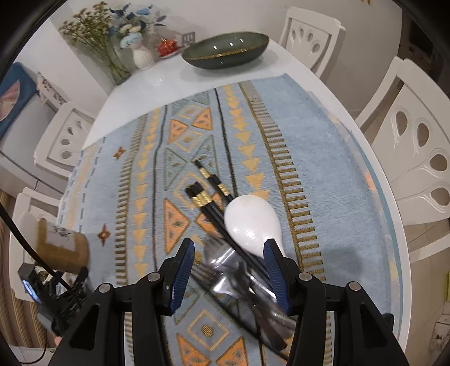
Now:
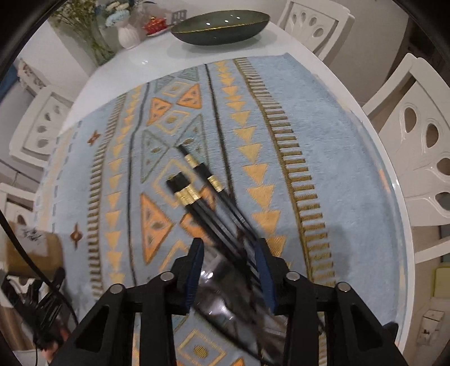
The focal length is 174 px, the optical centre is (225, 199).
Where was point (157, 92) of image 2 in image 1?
[175, 114]
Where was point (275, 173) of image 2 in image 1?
[271, 181]
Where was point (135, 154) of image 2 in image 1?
[158, 168]
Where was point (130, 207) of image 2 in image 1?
[155, 210]
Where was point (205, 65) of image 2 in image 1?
[215, 89]
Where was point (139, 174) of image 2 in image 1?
[162, 184]
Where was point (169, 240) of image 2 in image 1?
[187, 235]
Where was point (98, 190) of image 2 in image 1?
[126, 196]
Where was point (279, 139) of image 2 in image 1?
[274, 153]
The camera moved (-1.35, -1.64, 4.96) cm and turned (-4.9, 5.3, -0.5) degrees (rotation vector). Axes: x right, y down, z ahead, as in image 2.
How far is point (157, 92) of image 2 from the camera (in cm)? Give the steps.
Match in image 1: (175, 114)
Lens distortion: too large to triangulate
Depth by eye: about 27.0 cm
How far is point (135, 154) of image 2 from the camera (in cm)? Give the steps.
Match in image 1: (158, 168)
Lens distortion: too large to triangulate
Depth by eye: about 21.7 cm
